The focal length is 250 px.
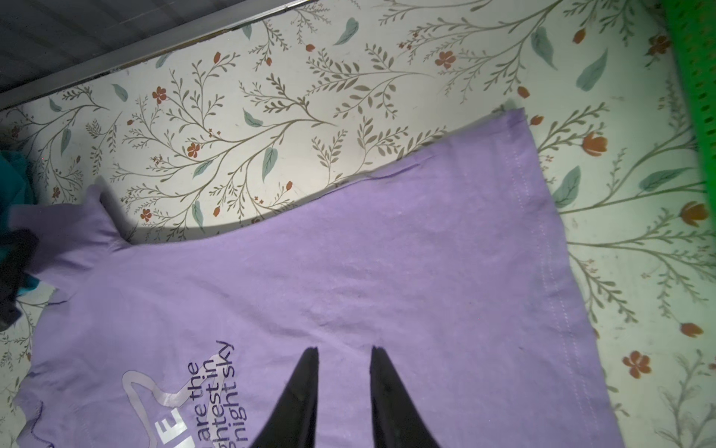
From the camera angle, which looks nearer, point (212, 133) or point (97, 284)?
point (212, 133)

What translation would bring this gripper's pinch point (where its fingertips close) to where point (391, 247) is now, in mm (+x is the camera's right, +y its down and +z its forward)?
(41, -27, 125)

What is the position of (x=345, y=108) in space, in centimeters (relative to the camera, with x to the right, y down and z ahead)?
(0.0, -9.4, 23.1)

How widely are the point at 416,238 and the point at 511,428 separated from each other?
0.154 m

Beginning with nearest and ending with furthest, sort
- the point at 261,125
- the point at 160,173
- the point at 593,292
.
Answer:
the point at 593,292 → the point at 261,125 → the point at 160,173

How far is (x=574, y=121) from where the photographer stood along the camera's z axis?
0.189m

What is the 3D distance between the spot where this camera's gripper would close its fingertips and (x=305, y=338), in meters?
0.156

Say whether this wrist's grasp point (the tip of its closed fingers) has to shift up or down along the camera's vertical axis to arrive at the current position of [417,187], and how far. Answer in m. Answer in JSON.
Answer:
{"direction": "up", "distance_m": 0.075}

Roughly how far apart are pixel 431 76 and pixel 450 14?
5.0cm

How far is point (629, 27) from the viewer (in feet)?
0.598

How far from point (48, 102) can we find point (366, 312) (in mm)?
464

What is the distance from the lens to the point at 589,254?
0.610 feet

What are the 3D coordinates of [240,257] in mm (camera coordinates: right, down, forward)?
(-105, 37, 253)

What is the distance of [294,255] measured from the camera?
0.787 feet

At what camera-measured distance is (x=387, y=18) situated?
0.223 metres

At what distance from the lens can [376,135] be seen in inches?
8.82

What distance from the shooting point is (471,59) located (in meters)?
0.207

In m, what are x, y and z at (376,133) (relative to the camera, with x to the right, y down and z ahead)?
(0.027, -0.071, 0.224)

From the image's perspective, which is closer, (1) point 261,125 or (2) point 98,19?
(1) point 261,125

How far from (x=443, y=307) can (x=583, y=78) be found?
19.4 centimetres

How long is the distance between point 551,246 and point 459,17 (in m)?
0.189

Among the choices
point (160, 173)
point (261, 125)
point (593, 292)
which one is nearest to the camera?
point (593, 292)

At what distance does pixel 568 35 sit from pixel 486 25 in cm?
5.9

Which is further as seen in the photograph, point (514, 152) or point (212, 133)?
point (212, 133)

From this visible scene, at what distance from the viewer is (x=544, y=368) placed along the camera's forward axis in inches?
7.52

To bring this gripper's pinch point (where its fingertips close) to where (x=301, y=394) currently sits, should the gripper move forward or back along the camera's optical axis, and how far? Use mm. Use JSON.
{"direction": "back", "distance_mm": 25}

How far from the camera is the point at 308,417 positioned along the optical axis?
0.218ft
